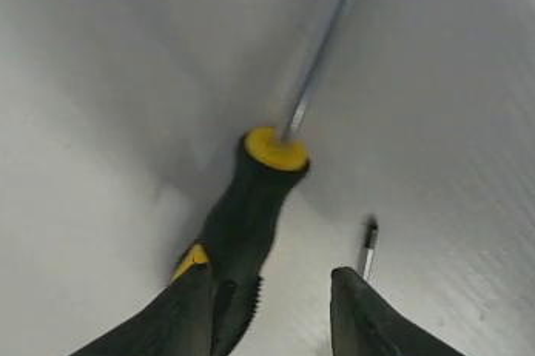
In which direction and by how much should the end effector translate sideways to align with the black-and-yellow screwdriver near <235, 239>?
Left by 9 mm
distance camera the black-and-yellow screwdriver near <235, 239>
150 mm
